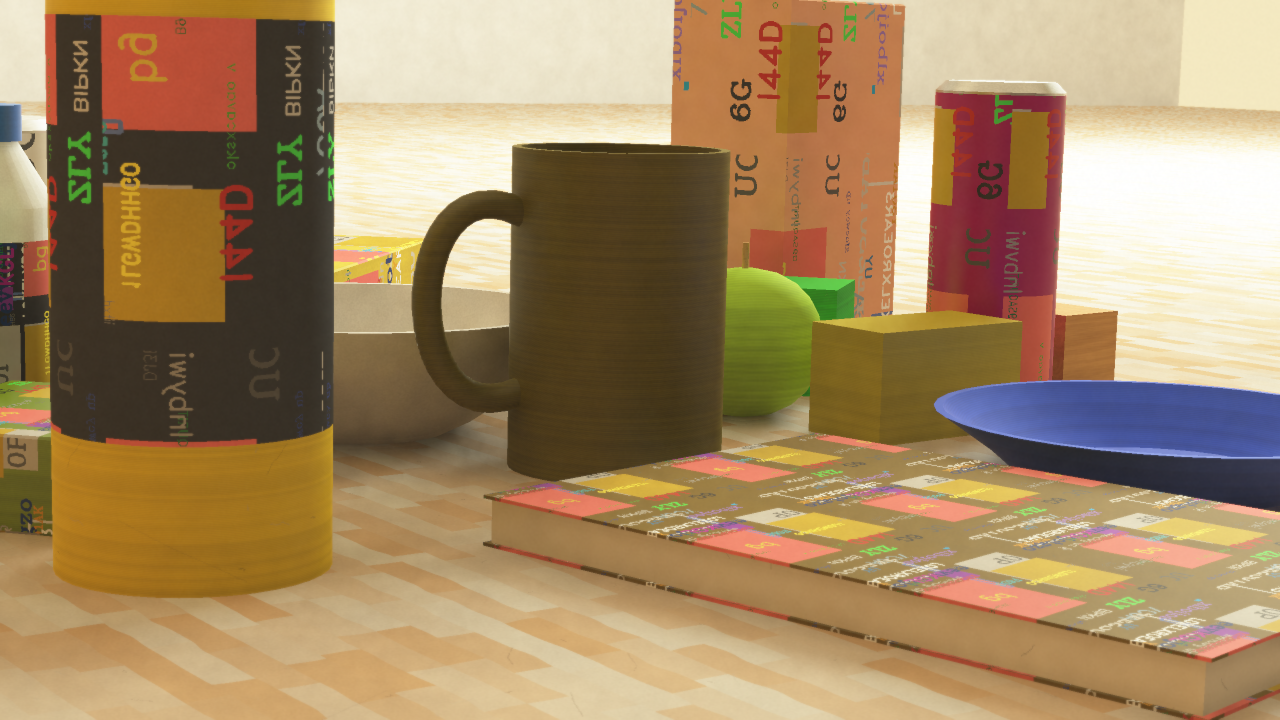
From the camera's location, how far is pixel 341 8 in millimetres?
4698

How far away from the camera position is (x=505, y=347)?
777mm

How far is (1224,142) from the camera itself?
374.1 centimetres

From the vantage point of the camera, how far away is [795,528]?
60.5 centimetres

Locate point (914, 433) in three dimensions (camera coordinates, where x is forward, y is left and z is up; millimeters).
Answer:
(825, -103, -28)

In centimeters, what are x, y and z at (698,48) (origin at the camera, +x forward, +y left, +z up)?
(98.8, -2.6, 14.0)

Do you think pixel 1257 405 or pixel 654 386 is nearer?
pixel 654 386

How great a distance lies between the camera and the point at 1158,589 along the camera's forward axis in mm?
546

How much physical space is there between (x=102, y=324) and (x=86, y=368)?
0.044ft

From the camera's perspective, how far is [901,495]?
2.143ft

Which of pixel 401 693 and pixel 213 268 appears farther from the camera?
pixel 213 268

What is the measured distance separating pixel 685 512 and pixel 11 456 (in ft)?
0.65

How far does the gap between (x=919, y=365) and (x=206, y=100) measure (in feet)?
1.14

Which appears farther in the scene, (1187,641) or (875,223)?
(875,223)

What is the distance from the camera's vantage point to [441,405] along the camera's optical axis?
77.8 centimetres

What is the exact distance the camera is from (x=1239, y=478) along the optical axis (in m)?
0.69

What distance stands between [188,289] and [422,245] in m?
0.17
